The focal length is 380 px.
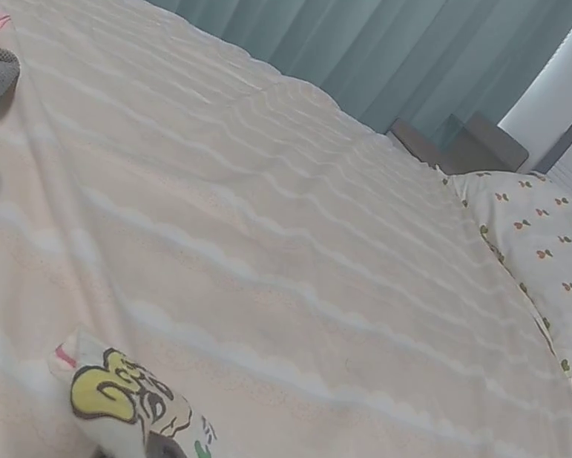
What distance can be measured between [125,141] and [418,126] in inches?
58.27

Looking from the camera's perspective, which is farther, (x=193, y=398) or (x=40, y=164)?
(x=40, y=164)

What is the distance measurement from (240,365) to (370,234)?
1.001 ft

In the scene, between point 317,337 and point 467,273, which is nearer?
point 317,337

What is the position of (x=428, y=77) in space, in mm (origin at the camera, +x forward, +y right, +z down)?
(1443, 557, -549)

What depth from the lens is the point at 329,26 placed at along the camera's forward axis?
1248 millimetres

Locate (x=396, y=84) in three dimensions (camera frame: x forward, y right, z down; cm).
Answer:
(144.1, 42.9, -51.9)

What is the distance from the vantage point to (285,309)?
0.27 meters

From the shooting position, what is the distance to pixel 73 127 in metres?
0.27

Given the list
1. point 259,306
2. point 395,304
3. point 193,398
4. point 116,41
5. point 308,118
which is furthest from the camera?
point 308,118

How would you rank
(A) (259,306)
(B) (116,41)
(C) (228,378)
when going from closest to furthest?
(C) (228,378) → (A) (259,306) → (B) (116,41)

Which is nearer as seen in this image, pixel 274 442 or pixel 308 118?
pixel 274 442

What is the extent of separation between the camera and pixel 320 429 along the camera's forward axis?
21.4 cm

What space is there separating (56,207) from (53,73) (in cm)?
21.3

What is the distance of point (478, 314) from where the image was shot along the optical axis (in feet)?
1.79

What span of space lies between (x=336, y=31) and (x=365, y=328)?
119.9cm

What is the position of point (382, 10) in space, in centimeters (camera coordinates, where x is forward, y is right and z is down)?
(124.9, 36.3, -71.3)

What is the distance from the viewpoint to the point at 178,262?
23.8 cm

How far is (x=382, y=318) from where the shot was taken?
1.153 feet

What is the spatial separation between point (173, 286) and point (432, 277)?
397 millimetres

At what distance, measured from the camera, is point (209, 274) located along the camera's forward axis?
25.0 centimetres

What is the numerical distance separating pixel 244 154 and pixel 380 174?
0.39 meters

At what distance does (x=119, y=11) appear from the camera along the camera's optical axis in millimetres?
641
